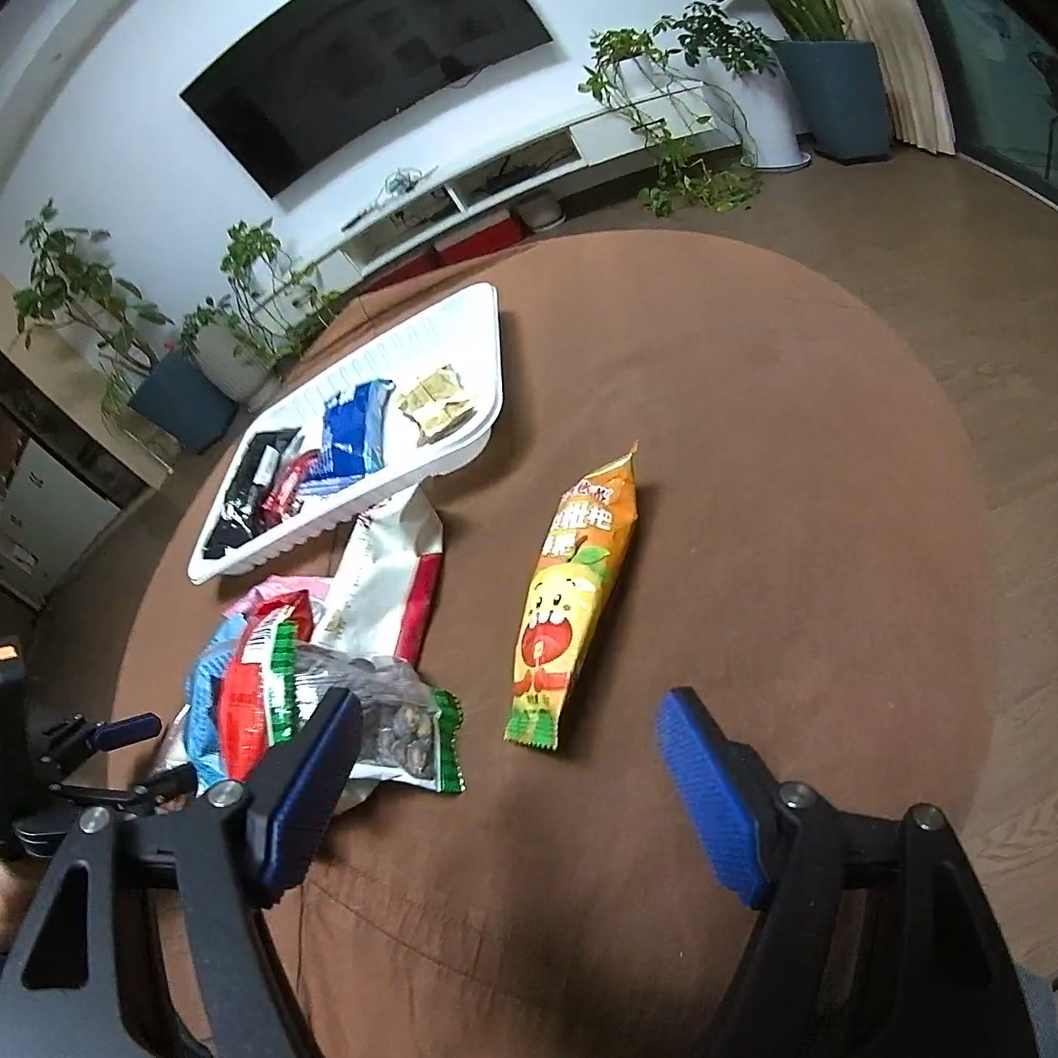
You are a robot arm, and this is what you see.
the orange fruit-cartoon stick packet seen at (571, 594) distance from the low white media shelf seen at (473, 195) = 83.2 in
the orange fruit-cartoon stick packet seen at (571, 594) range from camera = 6.2 in
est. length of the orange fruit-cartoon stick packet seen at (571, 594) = 4.3 in
